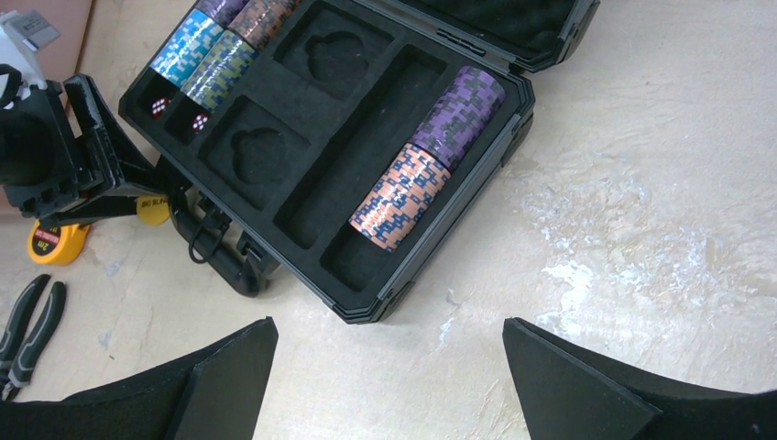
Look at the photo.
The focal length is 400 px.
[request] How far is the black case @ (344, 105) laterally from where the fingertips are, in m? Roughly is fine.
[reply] Close to 0.04 m to the left.
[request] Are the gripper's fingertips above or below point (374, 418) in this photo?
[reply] The gripper's fingertips appear above point (374, 418) in the photo.
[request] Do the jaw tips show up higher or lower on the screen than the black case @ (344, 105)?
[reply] The jaw tips are lower in the photo.
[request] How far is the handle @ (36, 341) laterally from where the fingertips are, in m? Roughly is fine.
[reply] Close to 0.36 m to the left.
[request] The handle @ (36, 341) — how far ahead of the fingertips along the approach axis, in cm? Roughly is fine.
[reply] That'd be 14 cm.
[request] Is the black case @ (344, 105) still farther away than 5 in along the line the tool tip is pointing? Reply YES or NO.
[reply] YES
